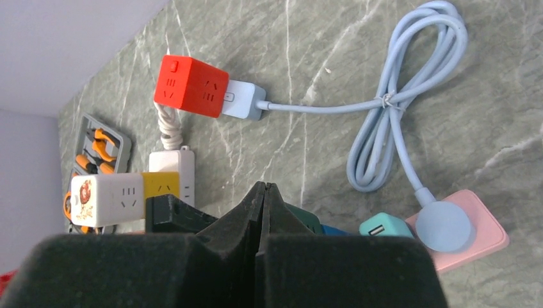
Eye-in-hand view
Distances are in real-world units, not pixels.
Distance from point [366, 88] to point [199, 189]? 27.4cm
Distance from point [166, 187] to point [166, 235]? 37.1cm
Distance from point [343, 146] to point [380, 153]? 4.6cm
Quick one: depth of point [166, 187]? 37.7cm
